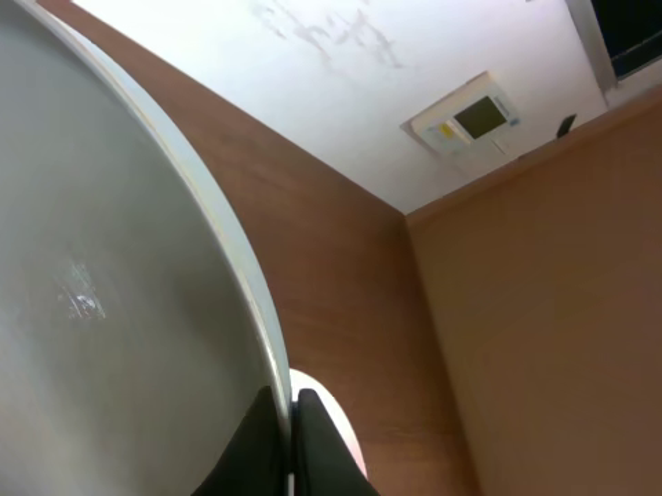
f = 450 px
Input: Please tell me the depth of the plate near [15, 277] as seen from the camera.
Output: The depth is 10.8 cm.
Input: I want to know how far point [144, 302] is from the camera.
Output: Looks like 10.3 cm.
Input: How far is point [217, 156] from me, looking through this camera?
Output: 51.3 cm, roughly.
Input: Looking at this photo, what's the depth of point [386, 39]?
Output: Depth: 54.9 cm.
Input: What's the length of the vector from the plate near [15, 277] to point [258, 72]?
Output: My estimate is 50.4 cm.
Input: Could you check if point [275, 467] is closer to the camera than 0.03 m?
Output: No.
